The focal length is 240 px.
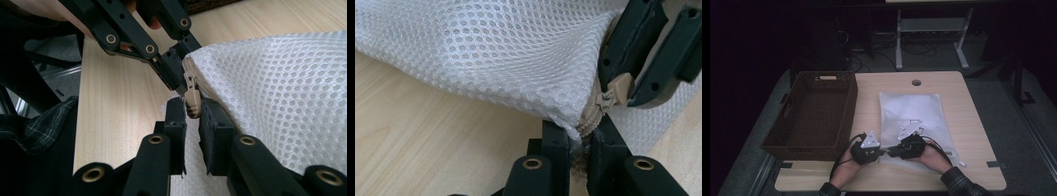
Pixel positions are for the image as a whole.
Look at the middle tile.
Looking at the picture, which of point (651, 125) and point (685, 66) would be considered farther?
point (651, 125)

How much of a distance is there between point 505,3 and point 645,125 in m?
0.102

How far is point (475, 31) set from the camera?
4.86 inches

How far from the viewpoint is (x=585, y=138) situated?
86mm

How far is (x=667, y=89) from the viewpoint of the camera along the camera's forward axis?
0.084 meters

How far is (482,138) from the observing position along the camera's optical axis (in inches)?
5.90

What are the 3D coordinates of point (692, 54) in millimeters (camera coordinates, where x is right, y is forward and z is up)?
(61, 84, 16)

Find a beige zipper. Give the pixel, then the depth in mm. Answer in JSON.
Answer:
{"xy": [586, 123], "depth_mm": 84}

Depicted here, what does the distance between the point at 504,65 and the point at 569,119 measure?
4.4 cm

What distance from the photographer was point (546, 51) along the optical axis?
0.400 ft

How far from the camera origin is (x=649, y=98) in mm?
83

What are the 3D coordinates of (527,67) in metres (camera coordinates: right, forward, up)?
(0.000, 0.104, 0.013)

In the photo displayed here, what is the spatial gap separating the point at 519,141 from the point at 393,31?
0.094m

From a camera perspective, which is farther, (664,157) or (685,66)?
(664,157)

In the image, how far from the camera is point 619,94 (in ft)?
0.286

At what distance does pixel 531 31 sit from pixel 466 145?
0.078 meters

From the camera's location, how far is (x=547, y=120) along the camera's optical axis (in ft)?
0.291

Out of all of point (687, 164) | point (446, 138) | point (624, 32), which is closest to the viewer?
point (624, 32)
